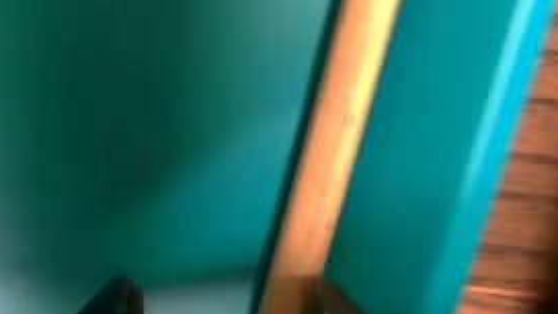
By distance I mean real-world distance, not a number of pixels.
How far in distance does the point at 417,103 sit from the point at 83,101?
0.045 metres

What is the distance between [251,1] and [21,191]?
42mm

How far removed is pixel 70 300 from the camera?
0.326ft

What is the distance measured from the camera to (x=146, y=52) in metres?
0.089

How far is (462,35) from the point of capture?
86 millimetres

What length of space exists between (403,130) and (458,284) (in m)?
0.022

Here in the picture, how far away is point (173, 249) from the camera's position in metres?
0.100

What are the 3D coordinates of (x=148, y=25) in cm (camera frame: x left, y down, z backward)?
(1.8, -1.8, -8.8)

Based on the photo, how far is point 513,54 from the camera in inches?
3.29

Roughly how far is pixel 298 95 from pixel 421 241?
0.025 m

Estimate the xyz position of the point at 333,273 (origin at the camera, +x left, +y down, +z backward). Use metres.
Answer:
(-0.008, 0.017, -0.101)

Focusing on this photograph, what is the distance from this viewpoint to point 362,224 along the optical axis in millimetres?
97

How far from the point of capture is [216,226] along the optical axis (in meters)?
0.099

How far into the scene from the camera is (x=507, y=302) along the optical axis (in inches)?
4.42

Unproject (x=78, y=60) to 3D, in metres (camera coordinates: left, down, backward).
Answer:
(0.027, -0.013, -0.088)

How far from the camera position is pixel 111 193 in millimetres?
95

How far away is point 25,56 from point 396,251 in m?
0.057
